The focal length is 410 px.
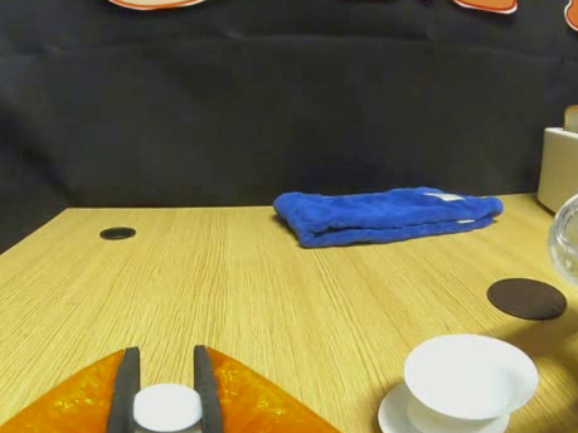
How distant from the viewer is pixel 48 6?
0.509m

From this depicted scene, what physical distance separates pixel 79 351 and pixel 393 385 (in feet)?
0.822

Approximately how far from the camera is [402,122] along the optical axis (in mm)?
676

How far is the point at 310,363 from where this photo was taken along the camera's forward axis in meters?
0.309

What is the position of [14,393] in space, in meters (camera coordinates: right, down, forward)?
(-0.179, 0.152, 0.211)

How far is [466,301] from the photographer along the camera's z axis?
0.401m

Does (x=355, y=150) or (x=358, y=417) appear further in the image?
(x=355, y=150)

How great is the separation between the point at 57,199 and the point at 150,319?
46.3 cm

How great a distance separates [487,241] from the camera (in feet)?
1.840

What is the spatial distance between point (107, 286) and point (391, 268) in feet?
1.106

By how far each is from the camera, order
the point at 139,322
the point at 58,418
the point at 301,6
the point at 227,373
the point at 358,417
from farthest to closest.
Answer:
the point at 301,6, the point at 139,322, the point at 358,417, the point at 227,373, the point at 58,418

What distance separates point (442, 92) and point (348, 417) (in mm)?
611

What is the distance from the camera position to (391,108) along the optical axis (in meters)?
0.663

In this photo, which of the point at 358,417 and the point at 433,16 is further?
the point at 433,16

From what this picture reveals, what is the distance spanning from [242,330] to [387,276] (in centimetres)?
20.2

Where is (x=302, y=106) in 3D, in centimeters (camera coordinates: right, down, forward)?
(3.0, -20.4, 65.0)

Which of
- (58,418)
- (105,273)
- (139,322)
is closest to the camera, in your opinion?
(58,418)

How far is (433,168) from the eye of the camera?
0.718 m

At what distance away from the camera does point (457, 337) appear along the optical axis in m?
0.248

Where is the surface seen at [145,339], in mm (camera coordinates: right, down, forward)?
(-117, 124, 320)

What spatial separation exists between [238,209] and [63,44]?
0.455 m

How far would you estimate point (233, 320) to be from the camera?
0.371 meters

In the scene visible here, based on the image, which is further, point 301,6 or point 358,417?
point 301,6
